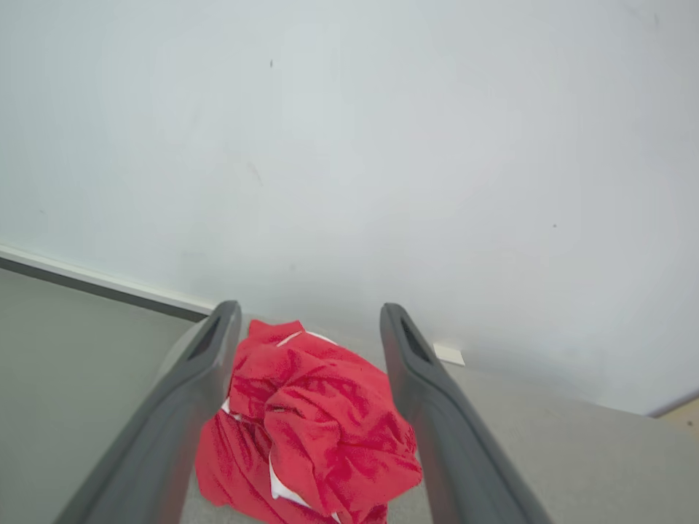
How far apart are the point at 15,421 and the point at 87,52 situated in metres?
0.529

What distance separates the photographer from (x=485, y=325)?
2.262ft

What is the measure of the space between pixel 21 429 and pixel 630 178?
938 mm

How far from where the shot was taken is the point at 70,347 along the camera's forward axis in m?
0.563

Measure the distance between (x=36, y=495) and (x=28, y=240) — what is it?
408 millimetres

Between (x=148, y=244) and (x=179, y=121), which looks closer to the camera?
(x=179, y=121)

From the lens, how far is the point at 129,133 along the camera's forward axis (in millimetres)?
466

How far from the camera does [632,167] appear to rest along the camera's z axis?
0.502 m

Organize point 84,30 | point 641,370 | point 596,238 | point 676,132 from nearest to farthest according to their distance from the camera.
point 84,30
point 676,132
point 596,238
point 641,370

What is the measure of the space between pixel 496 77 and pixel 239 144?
0.321 metres

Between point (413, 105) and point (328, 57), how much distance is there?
4.56 inches

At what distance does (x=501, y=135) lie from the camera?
18.85 inches

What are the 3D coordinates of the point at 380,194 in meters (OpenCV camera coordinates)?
(0.042, -0.096, 0.528)

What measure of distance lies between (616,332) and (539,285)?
8.09 inches

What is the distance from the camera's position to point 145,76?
0.427m

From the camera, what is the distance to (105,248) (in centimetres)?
58.2

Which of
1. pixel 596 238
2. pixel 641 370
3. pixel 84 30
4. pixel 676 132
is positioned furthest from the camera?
pixel 641 370

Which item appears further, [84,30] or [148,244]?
[148,244]

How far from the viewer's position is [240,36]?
407 millimetres

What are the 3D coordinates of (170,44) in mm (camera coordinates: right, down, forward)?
(-207, -252, 409)

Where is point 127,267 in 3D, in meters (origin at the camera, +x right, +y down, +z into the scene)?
(-0.399, 0.008, 0.606)

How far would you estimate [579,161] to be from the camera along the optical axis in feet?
1.638

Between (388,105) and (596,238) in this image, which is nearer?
(388,105)
